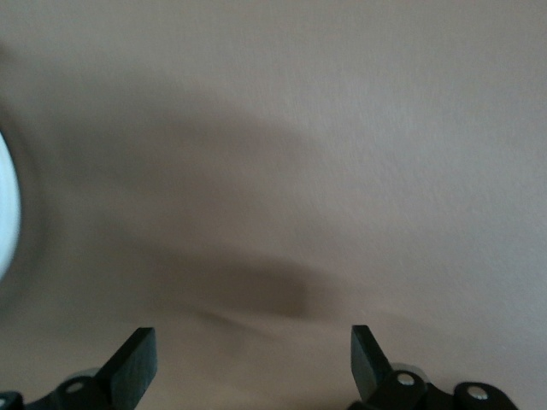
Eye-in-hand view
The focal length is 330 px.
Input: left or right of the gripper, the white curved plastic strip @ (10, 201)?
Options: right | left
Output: left
